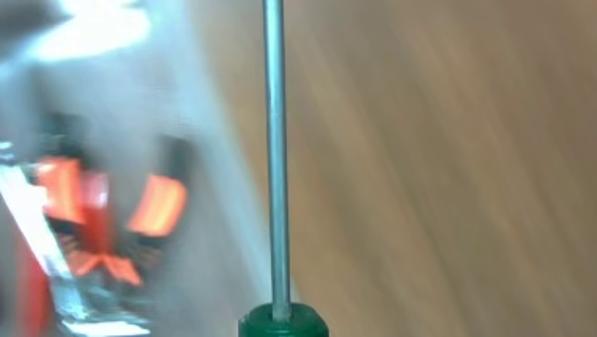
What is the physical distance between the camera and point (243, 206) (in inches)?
12.95

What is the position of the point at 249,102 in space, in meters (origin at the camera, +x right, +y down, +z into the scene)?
(-0.032, -0.043, 0.340)

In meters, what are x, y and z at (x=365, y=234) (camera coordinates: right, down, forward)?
(0.045, 0.045, 0.344)

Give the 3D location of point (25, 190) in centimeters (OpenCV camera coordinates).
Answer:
(-16.6, 1.3, 30.3)

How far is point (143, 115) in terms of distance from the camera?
0.32 m

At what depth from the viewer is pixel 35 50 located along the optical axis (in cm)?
31.6

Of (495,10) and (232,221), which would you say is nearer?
(232,221)

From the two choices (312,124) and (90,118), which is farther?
(312,124)

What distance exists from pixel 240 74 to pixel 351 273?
15.2cm

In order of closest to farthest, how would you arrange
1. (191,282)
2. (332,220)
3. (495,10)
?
(191,282) → (332,220) → (495,10)

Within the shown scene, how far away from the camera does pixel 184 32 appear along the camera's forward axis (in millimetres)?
337

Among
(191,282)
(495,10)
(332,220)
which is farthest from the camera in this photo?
(495,10)

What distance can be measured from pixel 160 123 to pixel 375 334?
0.20 meters

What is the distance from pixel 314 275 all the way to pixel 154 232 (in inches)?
4.20

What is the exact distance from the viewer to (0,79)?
309mm

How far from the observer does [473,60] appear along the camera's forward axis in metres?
0.38

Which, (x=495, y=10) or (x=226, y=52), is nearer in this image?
(x=226, y=52)

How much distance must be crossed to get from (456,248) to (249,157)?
0.517 ft

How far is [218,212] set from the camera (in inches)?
12.80

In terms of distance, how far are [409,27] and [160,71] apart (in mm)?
177

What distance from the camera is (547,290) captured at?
1.201 feet

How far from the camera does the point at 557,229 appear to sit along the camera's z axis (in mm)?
374

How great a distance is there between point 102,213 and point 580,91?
35.6cm
